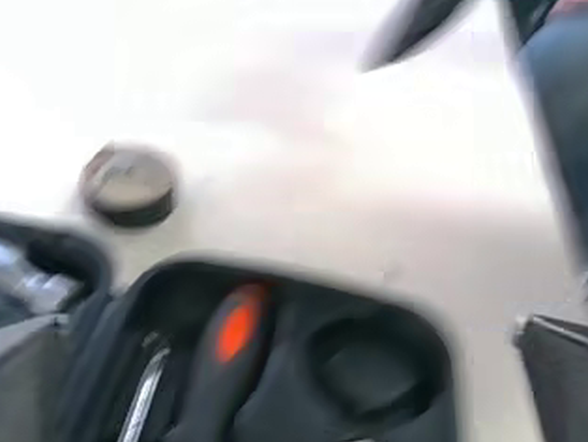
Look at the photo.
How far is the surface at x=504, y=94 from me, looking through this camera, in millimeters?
Depth: 493 mm.

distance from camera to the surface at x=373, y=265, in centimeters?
34.9 cm, roughly.

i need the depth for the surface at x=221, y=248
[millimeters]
Its depth is about 350 mm.

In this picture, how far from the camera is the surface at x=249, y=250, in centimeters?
That's 34.9 cm.

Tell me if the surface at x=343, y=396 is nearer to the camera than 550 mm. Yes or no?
Yes.

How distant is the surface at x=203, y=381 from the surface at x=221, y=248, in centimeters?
About 9.2 cm apart.

